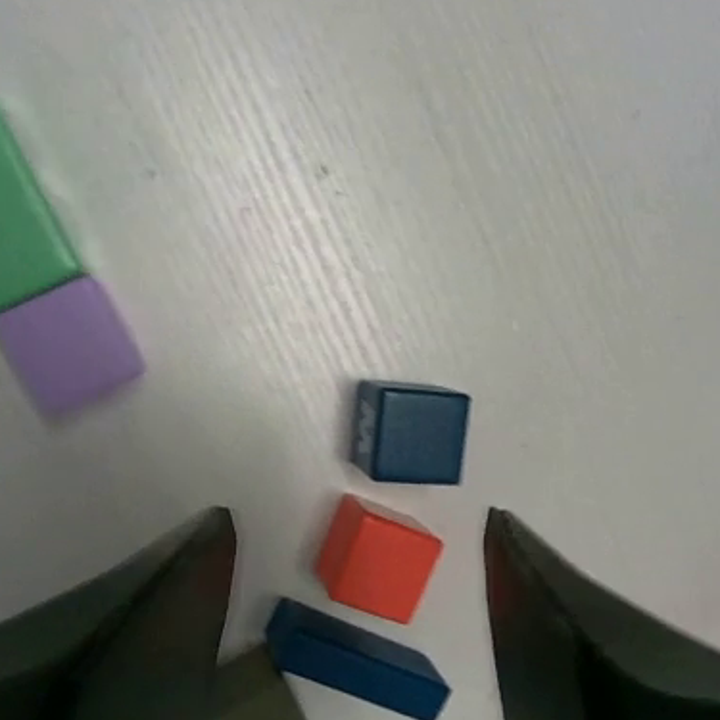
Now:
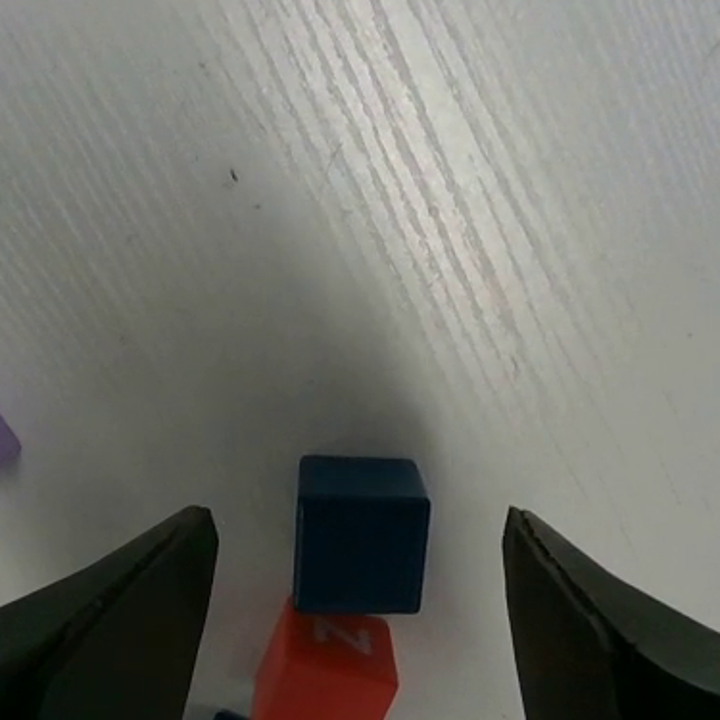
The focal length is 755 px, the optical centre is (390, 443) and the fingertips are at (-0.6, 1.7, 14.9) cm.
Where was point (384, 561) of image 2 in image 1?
[437, 441]
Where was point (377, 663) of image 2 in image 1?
[423, 531]
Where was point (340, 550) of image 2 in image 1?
[407, 430]
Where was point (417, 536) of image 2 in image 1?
[460, 422]
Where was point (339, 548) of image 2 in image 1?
[406, 429]
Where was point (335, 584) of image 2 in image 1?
[401, 458]
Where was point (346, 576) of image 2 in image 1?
[408, 450]
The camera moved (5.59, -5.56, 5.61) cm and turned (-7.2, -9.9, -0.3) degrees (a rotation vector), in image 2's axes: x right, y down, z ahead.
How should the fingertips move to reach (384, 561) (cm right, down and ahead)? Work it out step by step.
Same point in image 1: (437, 441)
Lens distortion: small
With the camera's turn undone = (437, 441) rotated by (7.2, 9.9, 0.3) degrees = (572, 345)
Parallax in y = 345 - 561 = -216 px
Pixels from centre = 345 - 443 = -98 px
Depth = (focal length * move down - pixels from centre * move ahead) / parallax = (755 * (-5.56) - (-98) * 5.61) / (-216) = (-4197.8 - (-549.78)) / (-216) = -3648.02 / (-216) = 16.9 cm
Right of the camera = (x - centre x) * depth / focal length = (384 - 390) * 16.9 / 755 = -0.1 cm
Down from the camera = (y - centre y) * depth / focal length = (561 - 443) * 16.9 / 755 = 2.6 cm
From the fingertips = (right, down, depth) - fingertips = (-0.1, 2.6, 16.9) - (-0.6, 1.7, 14.9) = (0.5, 0.9, 2.0) cm
If I closed now, would that point be between the fingertips? no
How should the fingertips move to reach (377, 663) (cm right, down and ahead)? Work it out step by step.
Same point in image 1: (423, 531)
Lens distortion: small
With the camera's turn undone = (423, 531) rotated by (7.2, 9.9, 0.3) degrees = (555, 437)
Parallax in y = 437 - 663 = -226 px
Pixels from centre = 437 - 443 = -6 px
Depth = (focal length * move down - pixels from centre * move ahead) / parallax = (755 * (-5.56) - (-6) * 5.61) / (-226) = (-4197.8 - (-33.66)) / (-226) = -4164.14 / (-226) = 18.4 cm
Right of the camera = (x - centre x) * depth / focal length = (377 - 390) * 18.4 / 755 = -0.3 cm
Down from the camera = (y - centre y) * depth / focal length = (663 - 443) * 18.4 / 755 = 5.4 cm
From the fingertips = (right, down, depth) - fingertips = (-0.3, 5.4, 18.4) - (-0.6, 1.7, 14.9) = (0.3, 3.7, 3.5) cm
If I closed now, would that point be between the fingertips? no
